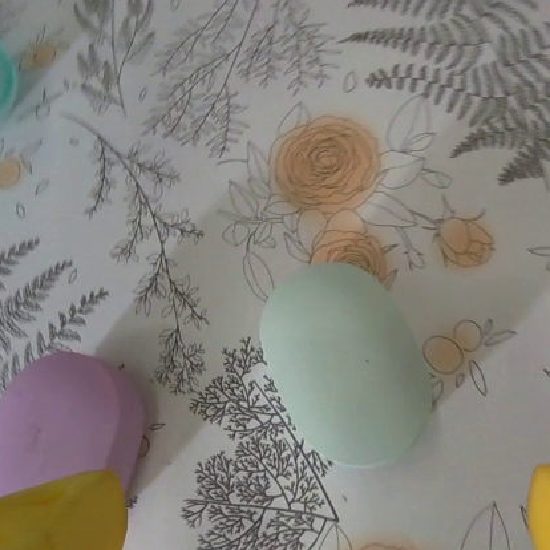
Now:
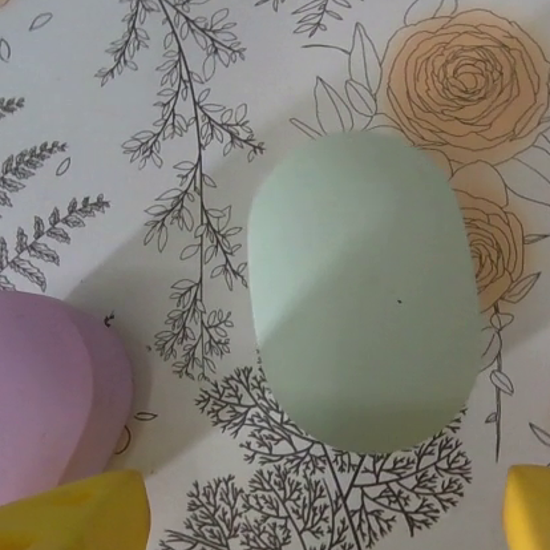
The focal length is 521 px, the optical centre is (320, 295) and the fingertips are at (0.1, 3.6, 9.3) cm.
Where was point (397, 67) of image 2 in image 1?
[279, 163]
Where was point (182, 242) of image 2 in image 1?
[161, 306]
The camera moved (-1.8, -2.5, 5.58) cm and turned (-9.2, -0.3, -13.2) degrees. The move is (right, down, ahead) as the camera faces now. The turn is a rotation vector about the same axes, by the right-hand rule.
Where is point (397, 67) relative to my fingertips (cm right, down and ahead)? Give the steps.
In image 1: (279, 163)
Lens distortion: small
Without the rotation = (279, 163) rotated by (9.2, 0.3, 13.2) degrees = (322, 64)
Shift in x = 322 - 397 = -75 px
Pixels from centre = 322 - 320 = 2 px
Depth = (focal length * move right - pixels from centre * move ahead) / shift = (521 * (-1.8) - 2 * 5.58) / (-75) = (-937.8 - 11.16) / (-75) = -948.96 / (-75) = 12.7 cm
Right of the camera = (x - centre x) * depth / focal length = (397 - 320) * 12.7 / 521 = 1.9 cm
Down from the camera = (y - centre y) * depth / focal length = (67 - 295) * 12.7 / 521 = -5.6 cm
Offset = (right, down, depth) - fingertips = (1.9, -5.6, 12.7) - (0.1, 3.6, 9.3) = (1.8, -9.2, 3.4) cm
If I closed now, would that point be between the fingertips? no
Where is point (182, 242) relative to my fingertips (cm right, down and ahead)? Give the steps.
In image 1: (161, 306)
Lens distortion: small
Without the rotation = (161, 306) rotated by (9.2, 0.3, 13.2) degrees = (173, 186)
Shift in y = 186 - 242 = -56 px
Pixels from centre = 186 - 295 = -109 px
Depth = (focal length * move down - pixels from centre * move ahead) / shift = (521 * (-2.5) - (-109) * 5.58) / (-56) = (-1302.5 - (-608.22)) / (-56) = -694.28 / (-56) = 12.4 cm
Right of the camera = (x - centre x) * depth / focal length = (182 - 320) * 12.4 / 521 = -3.3 cm
Down from the camera = (y - centre y) * depth / focal length = (242 - 295) * 12.4 / 521 = -1.3 cm
Offset = (right, down, depth) - fingertips = (-3.3, -1.3, 12.4) - (0.1, 3.6, 9.3) = (-3.4, -4.9, 3.1) cm
If I closed now, would that point be between the fingertips? no
